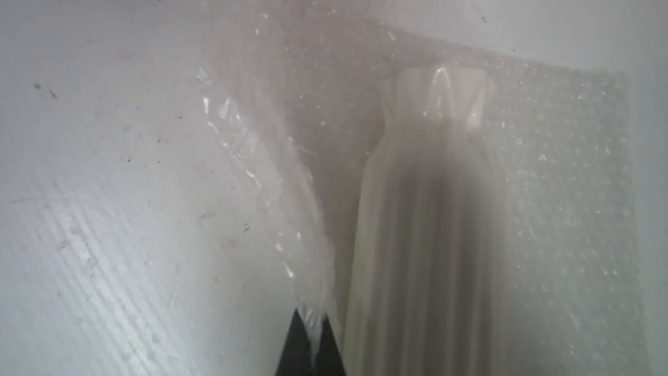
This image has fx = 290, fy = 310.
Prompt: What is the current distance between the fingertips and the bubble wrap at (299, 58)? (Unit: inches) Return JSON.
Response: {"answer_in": 4.7}

